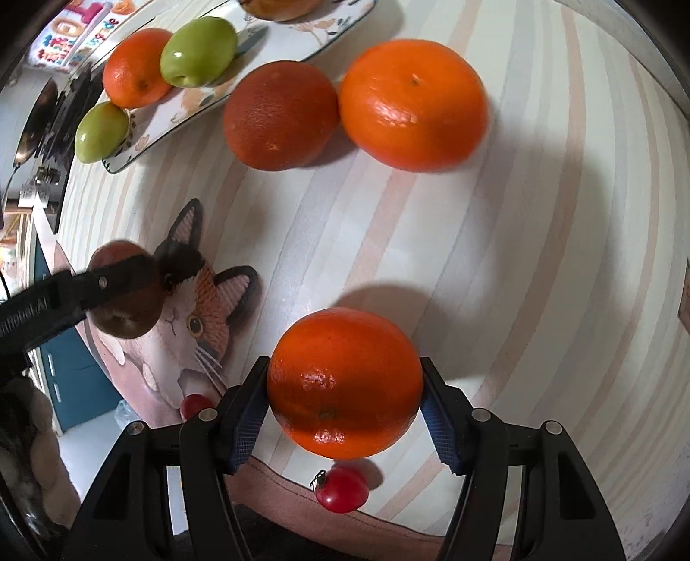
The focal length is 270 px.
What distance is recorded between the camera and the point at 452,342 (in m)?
0.118

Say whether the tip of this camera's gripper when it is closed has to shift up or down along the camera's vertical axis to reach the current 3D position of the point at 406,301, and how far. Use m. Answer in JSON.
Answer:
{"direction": "up", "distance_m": 0.033}

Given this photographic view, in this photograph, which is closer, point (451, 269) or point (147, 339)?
point (451, 269)

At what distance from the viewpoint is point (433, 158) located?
88 millimetres

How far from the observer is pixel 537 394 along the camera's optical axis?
10.7 centimetres

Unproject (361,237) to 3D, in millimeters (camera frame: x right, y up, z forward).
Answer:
(9, 27, 125)

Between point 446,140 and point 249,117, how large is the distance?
7.6 cm

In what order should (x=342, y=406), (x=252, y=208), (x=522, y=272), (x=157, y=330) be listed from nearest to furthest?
(x=342, y=406) → (x=522, y=272) → (x=252, y=208) → (x=157, y=330)

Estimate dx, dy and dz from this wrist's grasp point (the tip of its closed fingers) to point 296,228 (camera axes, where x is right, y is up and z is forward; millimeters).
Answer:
(-25, 70, 4)

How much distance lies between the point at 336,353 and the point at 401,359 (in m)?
0.023

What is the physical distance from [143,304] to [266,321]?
78 millimetres

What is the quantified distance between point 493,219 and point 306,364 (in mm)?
104

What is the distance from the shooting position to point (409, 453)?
12.8 cm

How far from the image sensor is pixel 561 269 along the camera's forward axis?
100 mm

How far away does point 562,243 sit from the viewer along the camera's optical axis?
0.099 meters

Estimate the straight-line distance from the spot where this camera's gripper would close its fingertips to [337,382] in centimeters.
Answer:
4.8

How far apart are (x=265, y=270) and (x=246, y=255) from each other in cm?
1.5

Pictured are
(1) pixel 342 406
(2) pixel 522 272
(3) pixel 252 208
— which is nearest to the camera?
(1) pixel 342 406

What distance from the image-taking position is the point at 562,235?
98 millimetres

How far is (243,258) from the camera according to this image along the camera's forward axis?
0.143 meters

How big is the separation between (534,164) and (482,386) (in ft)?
0.385

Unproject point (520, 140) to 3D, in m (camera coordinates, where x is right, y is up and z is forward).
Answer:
(0.092, 0.079, 0.099)

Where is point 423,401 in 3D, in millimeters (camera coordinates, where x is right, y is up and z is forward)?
(32, -43, 96)

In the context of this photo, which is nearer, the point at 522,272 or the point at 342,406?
the point at 342,406

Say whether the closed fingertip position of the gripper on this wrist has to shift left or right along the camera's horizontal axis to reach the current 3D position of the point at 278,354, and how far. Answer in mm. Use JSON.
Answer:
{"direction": "left", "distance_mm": 24}

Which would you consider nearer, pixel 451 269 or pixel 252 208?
pixel 451 269

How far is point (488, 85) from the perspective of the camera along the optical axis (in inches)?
3.85
